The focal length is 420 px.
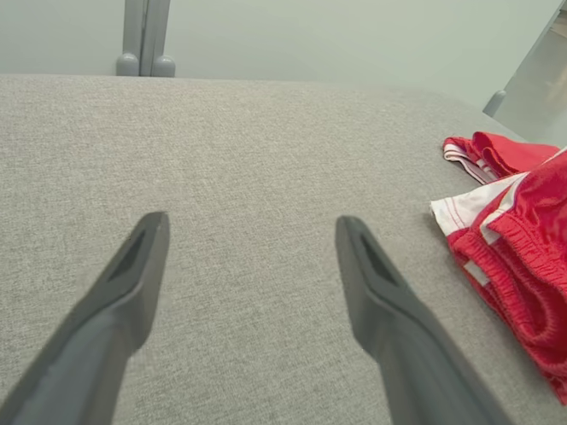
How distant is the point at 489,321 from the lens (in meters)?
0.301

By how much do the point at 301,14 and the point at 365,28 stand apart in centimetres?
16.4

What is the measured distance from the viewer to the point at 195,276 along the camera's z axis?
9.47 inches

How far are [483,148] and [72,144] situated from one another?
1.264 feet

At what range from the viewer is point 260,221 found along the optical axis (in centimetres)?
29.0

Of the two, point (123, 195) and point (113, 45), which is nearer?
point (123, 195)

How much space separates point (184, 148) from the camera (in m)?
0.325

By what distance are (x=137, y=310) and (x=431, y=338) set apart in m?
0.054

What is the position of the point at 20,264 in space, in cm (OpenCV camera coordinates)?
(-14.1, 2.8, 20.9)

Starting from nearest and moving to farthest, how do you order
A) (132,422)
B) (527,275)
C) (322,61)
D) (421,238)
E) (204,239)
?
(132,422) < (204,239) < (527,275) < (421,238) < (322,61)

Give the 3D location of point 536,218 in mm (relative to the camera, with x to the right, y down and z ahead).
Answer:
(169, 4, 295)

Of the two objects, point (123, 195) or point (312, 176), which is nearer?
point (123, 195)

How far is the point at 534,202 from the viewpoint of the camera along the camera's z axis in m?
0.296

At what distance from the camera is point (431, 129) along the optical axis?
1.679ft

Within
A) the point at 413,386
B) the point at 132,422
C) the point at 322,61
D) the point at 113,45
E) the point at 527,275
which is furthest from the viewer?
the point at 322,61

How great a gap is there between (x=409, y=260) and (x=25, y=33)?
66.9 cm

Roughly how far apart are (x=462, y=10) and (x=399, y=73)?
0.618 ft

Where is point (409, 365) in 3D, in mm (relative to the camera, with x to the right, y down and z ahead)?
(21, 26, 74)

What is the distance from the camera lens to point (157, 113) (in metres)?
0.359

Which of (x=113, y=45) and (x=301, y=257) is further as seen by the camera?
(x=113, y=45)

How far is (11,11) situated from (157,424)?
67.5cm

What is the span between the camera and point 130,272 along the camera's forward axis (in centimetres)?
8.0

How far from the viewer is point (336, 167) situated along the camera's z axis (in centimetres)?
37.4
